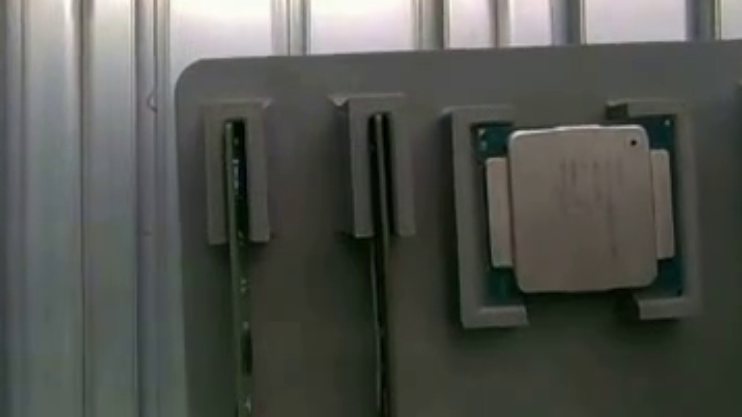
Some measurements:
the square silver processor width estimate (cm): 4.8
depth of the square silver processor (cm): 21.2
